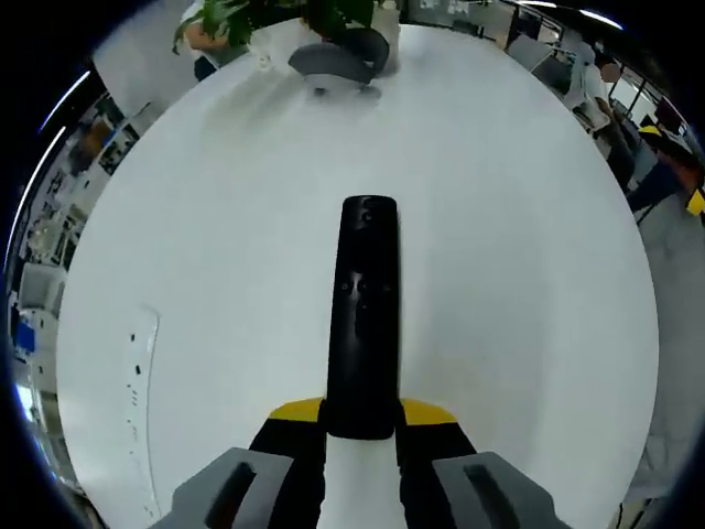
Let me know the depth of the black remote.
A: 5.7 centimetres
B: 11.7 centimetres
Answer: B
What would you say the width of the black remote is?
A: 1.8 centimetres
B: 3.6 centimetres
Answer: B
